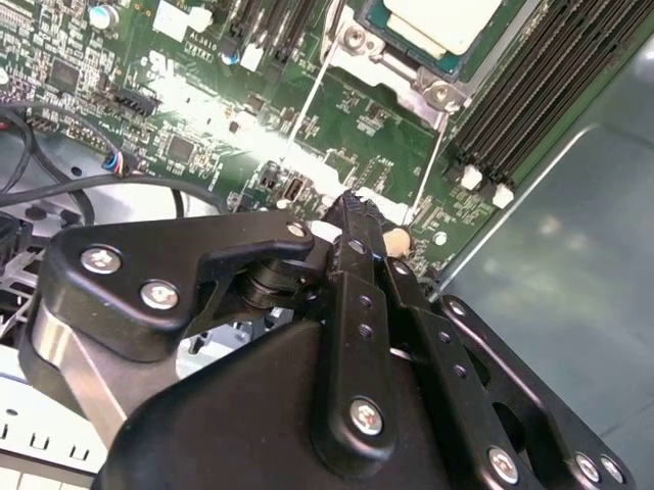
- The spot at pixel (340,59): less than 30 centimetres from camera?
- Yes.
- The silvery cpu cover at (401,74): less than 10 centimetres from camera?
- No.
- The spot at pixel (519,385): less than 20 centimetres from camera?
- Yes.
- The spot at pixel (619,107): less than 40 centimetres from camera?
- Yes.
- The spot at pixel (52,262): less than 4 centimetres from camera?
- No.
- The spot at pixel (294,53): less than 31 centimetres from camera?
- Yes.
- From the camera, how far is the spot at pixel (139,208)?
- 23.5 centimetres.
- What's the depth of the spot at pixel (493,364) in this frame?
- 10.3 centimetres.
